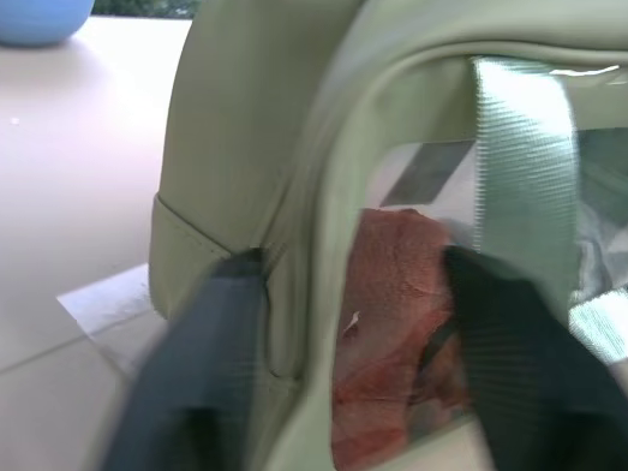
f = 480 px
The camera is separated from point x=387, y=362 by 13.6 cm.
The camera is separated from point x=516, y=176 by 10.5 cm.
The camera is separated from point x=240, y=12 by 12.1 cm.
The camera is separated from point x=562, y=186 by 10.5 cm.
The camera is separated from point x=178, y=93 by 13.6 cm.
